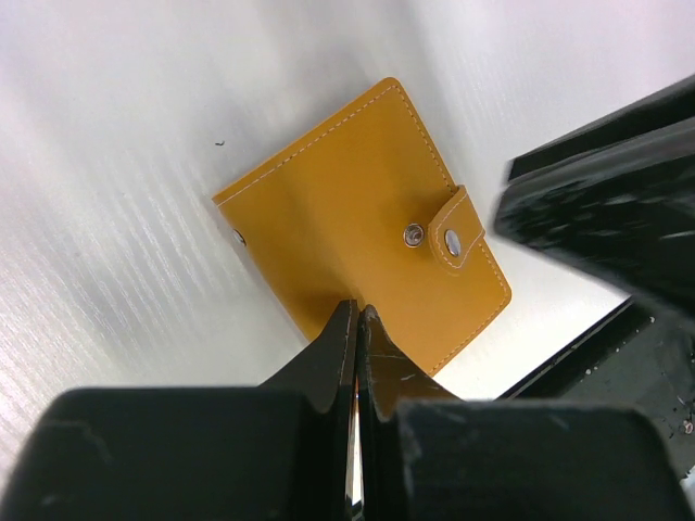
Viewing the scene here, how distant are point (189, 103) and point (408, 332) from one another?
0.368ft

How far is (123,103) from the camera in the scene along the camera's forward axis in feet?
0.422

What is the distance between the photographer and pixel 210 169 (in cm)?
14.1

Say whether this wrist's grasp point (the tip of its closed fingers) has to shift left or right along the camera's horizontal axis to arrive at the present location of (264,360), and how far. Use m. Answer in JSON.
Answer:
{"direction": "left", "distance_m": 0.034}

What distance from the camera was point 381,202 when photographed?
0.154m

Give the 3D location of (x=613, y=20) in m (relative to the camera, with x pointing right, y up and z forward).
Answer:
(0.125, 0.116, 0.201)

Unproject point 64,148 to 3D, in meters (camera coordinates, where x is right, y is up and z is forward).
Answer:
(-0.086, 0.034, 0.125)

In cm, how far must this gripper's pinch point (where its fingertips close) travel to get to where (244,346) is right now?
4.2

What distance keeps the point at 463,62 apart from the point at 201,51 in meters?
0.102

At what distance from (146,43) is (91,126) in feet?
0.099

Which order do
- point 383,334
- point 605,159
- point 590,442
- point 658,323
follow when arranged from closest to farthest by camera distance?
point 590,442
point 605,159
point 383,334
point 658,323

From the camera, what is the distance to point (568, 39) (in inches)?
7.58

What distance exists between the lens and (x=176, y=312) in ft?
0.470

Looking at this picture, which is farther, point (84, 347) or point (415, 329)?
point (415, 329)

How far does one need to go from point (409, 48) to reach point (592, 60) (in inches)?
3.94

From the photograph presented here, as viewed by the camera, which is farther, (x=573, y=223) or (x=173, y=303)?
(x=173, y=303)

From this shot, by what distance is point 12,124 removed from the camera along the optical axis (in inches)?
4.69

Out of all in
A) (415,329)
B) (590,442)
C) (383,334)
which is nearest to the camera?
(590,442)

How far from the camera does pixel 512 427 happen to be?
3.2 cm

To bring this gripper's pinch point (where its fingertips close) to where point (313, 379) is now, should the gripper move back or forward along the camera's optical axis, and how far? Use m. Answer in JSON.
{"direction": "back", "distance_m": 0.067}

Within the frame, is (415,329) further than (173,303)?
Yes

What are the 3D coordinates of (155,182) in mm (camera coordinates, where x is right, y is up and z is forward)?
(-63, 25, 135)

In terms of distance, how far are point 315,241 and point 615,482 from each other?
125mm

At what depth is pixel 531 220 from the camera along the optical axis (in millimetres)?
96

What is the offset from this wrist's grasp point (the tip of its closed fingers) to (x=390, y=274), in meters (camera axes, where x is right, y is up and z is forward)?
(0.013, 0.014, 0.010)

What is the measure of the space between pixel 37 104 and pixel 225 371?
0.101 m

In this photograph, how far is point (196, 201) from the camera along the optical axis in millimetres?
141
